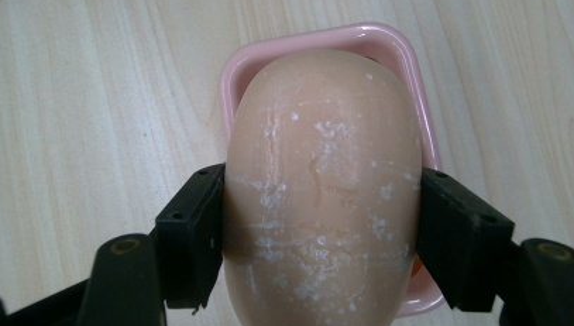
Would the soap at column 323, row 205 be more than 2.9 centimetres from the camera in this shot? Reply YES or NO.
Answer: YES
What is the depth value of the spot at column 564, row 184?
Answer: 16.0 centimetres
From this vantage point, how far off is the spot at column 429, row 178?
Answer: 8.3 centimetres
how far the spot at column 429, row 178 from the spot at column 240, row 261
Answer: 5.5 centimetres
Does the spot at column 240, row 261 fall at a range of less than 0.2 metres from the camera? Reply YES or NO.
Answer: YES
